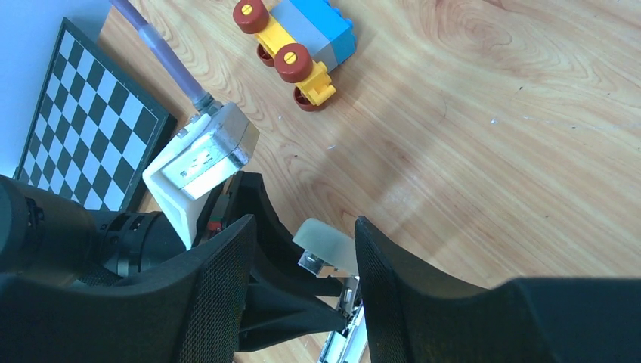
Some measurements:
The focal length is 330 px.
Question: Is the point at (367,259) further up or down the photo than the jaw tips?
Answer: Down

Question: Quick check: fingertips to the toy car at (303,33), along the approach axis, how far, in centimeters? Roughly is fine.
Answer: Roughly 17 centimeters

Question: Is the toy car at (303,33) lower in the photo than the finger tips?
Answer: No

